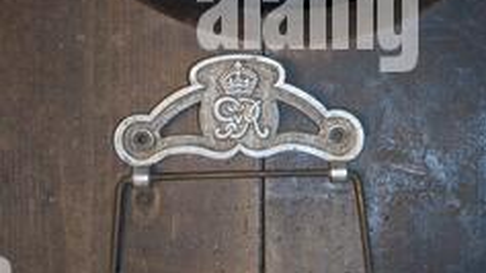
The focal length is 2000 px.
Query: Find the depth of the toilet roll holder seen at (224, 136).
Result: 97.3 centimeters
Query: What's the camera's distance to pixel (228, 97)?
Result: 97.5 centimeters
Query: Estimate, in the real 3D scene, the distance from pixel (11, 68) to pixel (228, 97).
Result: 10.9 centimeters
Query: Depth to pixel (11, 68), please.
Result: 98.4 centimeters
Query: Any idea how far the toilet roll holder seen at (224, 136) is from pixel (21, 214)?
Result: 10.6 centimeters
